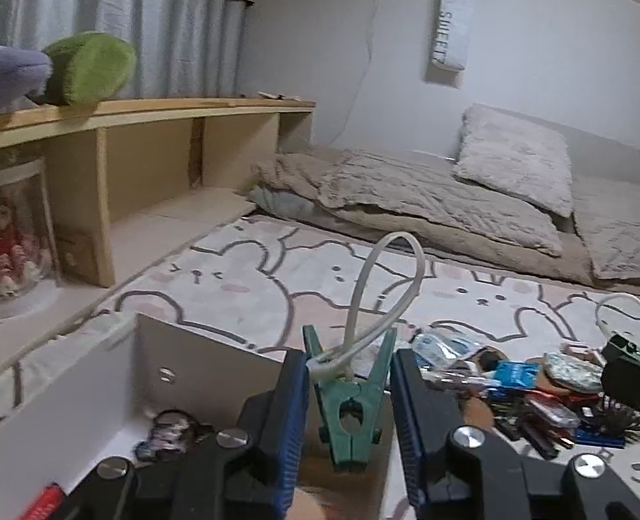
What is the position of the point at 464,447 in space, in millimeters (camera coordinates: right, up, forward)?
(29, -39, 72)

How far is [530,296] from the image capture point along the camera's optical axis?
2.638 ft

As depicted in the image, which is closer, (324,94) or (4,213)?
(4,213)

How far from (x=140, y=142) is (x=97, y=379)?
0.77m

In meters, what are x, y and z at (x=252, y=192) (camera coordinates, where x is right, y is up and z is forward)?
(-0.186, 0.185, 1.078)

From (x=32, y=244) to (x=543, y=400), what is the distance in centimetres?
76.5

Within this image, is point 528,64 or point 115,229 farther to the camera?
point 528,64

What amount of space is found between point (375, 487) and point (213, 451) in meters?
0.28

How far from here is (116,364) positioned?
1.101 feet

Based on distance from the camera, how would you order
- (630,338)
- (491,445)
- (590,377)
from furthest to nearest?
(630,338) → (590,377) → (491,445)

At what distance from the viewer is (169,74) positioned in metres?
1.04

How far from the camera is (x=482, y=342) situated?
0.64m

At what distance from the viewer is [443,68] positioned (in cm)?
116.7

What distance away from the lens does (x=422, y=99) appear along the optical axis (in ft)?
4.24

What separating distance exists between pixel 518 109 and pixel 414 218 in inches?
25.85

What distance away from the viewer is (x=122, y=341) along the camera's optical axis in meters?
0.34

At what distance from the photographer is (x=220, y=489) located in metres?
0.07
